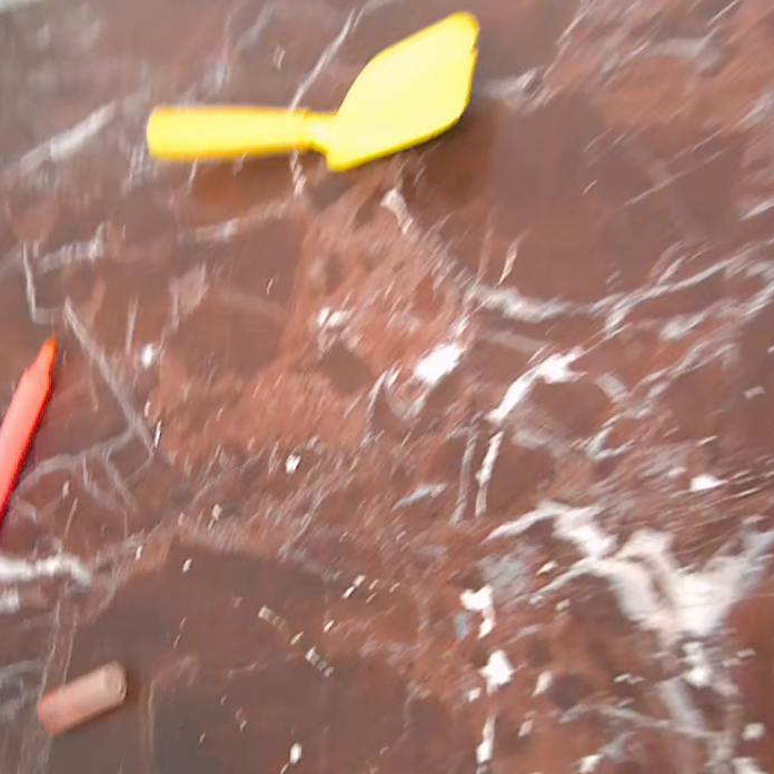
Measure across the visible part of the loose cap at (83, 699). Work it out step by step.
Physical span ≈ 4.2 cm
Opposite edges: (40, 721), (127, 678)
Apparent span = √((127 - 40)² + (721 - 678)²) = 97 px
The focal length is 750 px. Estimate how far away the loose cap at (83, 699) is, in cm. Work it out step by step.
Distance from the camera = focal length × physical span / apparent span = 750 × 4.2 / 97 = 32.5 cm
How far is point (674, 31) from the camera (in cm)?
35.2
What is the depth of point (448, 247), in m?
0.355
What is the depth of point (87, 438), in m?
0.406
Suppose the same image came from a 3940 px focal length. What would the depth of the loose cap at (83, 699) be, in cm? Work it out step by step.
Distance from the camera = focal length × physical span / apparent span = 3940 × 4.2 / 97 = 170.6 cm
